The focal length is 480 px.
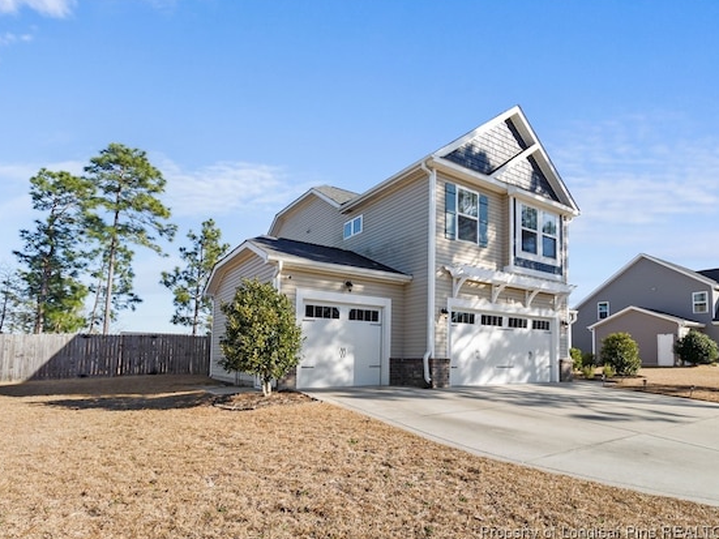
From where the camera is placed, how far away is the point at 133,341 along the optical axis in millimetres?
19618

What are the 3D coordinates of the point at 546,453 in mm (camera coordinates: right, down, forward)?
(2537, 2497, 6350)

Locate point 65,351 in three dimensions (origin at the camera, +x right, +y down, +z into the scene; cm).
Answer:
(-1099, 308, 1843)

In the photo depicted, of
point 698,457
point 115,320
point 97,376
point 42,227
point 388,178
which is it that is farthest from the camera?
point 115,320

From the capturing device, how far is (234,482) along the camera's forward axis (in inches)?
206

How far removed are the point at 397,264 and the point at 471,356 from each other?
3604 mm

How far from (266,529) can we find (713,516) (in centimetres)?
410

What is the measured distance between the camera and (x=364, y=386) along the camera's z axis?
12895mm

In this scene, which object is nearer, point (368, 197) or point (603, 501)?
point (603, 501)

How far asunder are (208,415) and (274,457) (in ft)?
10.5

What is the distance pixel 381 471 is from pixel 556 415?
5291 mm

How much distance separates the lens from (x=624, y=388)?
1490 cm

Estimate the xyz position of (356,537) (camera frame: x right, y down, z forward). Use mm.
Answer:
(-18, 2217, 3952)

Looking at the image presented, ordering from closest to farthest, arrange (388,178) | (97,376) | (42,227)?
(388,178)
(97,376)
(42,227)

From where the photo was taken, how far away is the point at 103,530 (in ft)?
13.7

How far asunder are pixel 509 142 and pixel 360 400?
1061 cm

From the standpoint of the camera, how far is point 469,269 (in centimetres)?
1380

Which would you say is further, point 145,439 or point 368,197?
point 368,197

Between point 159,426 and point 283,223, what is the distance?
51.1 feet

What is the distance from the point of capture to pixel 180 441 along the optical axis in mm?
6942

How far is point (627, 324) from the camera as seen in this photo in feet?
103

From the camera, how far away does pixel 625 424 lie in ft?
27.9

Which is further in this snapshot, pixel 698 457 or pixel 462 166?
pixel 462 166
